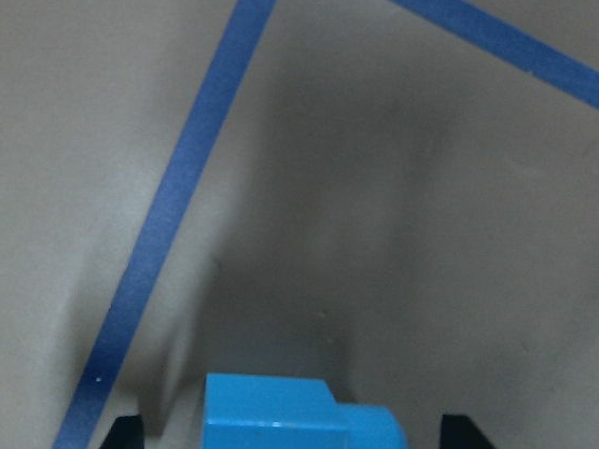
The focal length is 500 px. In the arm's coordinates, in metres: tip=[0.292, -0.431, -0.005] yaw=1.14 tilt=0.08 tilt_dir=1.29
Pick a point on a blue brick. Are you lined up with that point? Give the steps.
Blue brick: pixel (281, 442)
Where the gripper would land: (295, 424)
Offset right in the image ~ -0.008 m
Offset up in the image ~ 0.011 m, after correcting for the viewing angle (in raw pixels, the point is below the landing spot)
Image right, in the arm's axes = (cos(yaw), sin(yaw)) = (cos(1.14), sin(1.14)) = (0.418, 0.909)
Image up, in the arm's axes = (-sin(yaw), cos(yaw)) = (-0.909, 0.418)
Move = offset right * image right + offset up * image up = -0.008 * (0.418, 0.909) + 0.011 * (-0.909, 0.418) = (-0.013, -0.003) m
New position = tip + move = (0.292, -0.431) + (-0.013, -0.003) = (0.279, -0.434) m
Distance to move = sqrt((-0.013)**2 + (-0.003)**2) = 0.013 m
Lined up (within 0.02 m)? 0.013 < 0.02, so yes
